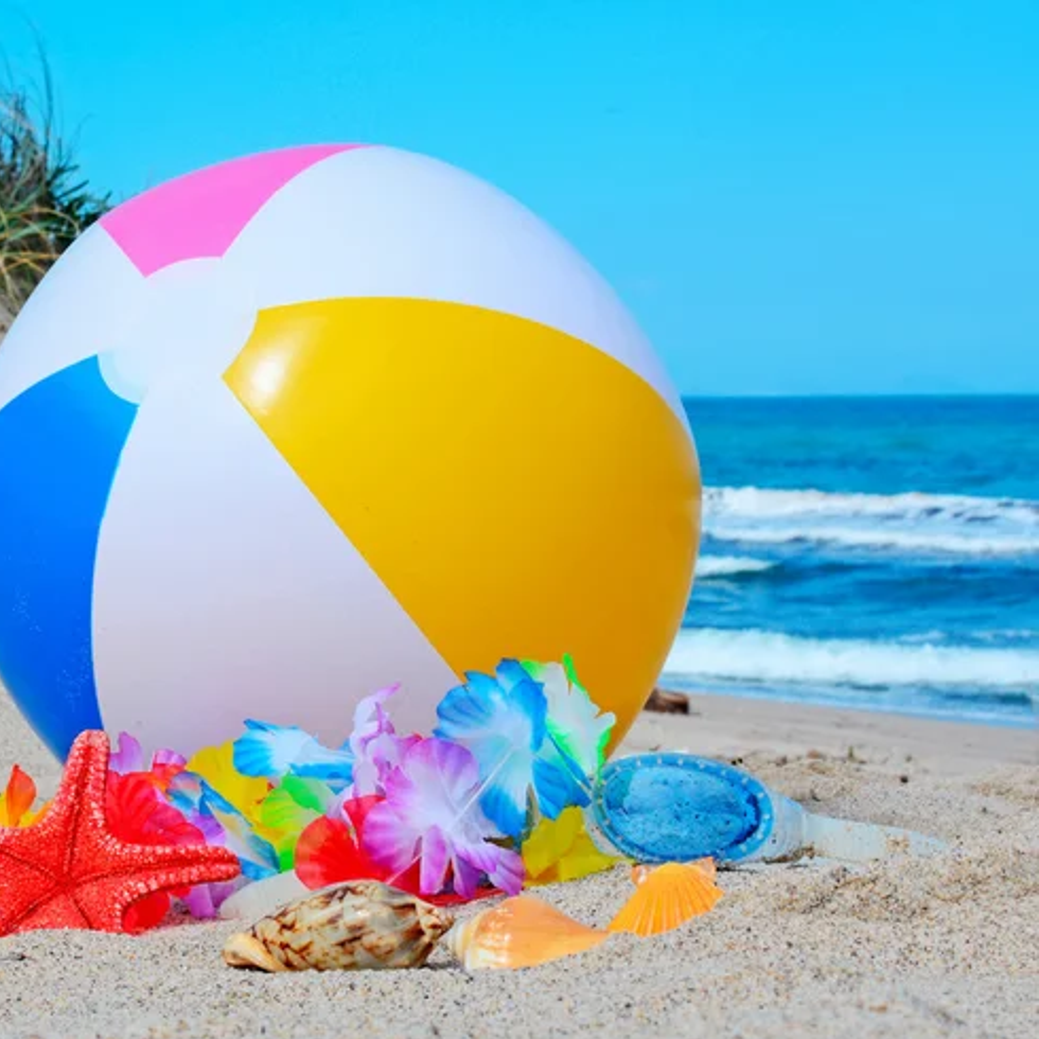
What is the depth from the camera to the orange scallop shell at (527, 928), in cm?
235.2
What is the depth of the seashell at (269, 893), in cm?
285.5
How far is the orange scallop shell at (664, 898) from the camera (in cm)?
250.0
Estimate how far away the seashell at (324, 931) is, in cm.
231.4
